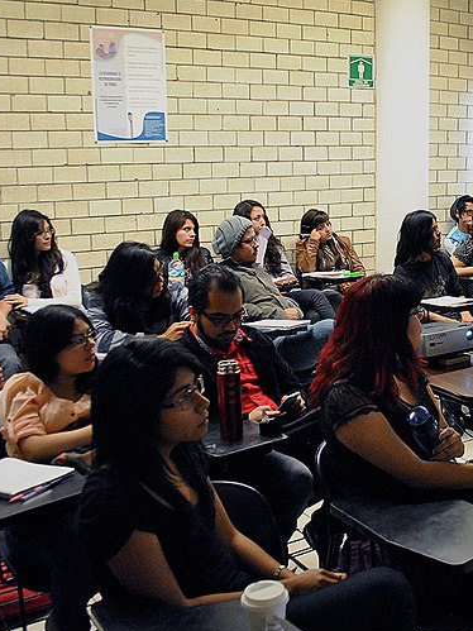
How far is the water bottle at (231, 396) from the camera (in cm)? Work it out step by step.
Edge pixels: (227, 358), (233, 444)
Real size ≈ 27.9 cm
Size in pixels = √((233 − 227)² + (444 − 358)²) = 86 px
Focal length ≈ 780 px
Depth = focal length × real size / size in pixels = 780 × 27.9 / 86 = 253.0 cm
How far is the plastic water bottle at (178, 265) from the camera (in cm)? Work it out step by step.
Edge pixels: (177, 251), (177, 282)
Real size ≈ 20.7 cm
Size in pixels = 282 − 251 = 31 px
Depth = focal length × real size / size in pixels = 780 × 20.7 / 31 = 520.8 cm
